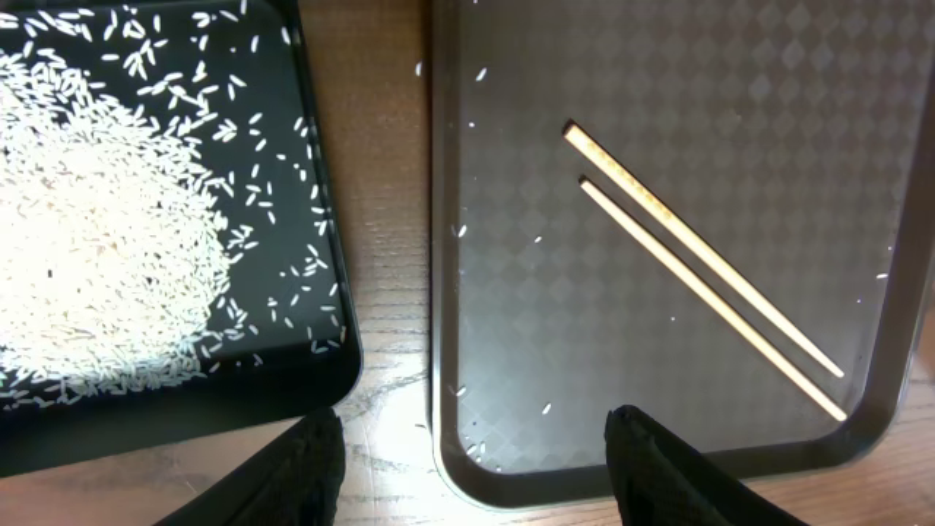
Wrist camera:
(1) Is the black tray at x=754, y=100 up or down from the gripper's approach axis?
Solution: up
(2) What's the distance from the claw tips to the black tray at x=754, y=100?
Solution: about 25.5cm
